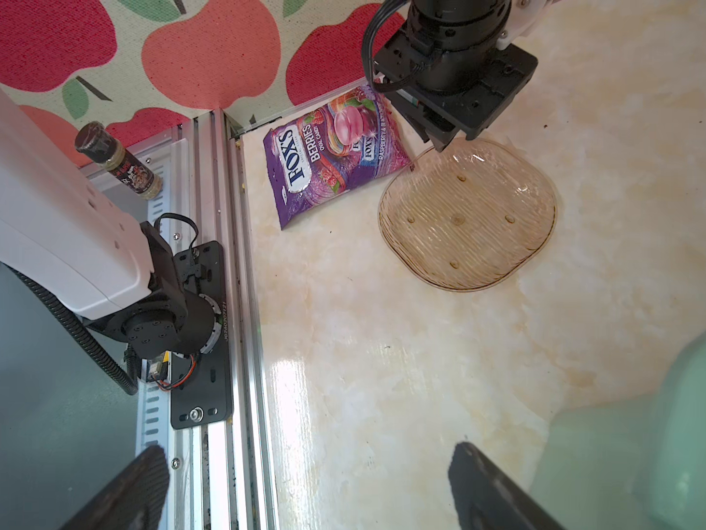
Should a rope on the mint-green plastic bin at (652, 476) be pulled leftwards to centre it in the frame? yes
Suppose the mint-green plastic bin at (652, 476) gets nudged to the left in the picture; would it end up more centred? yes
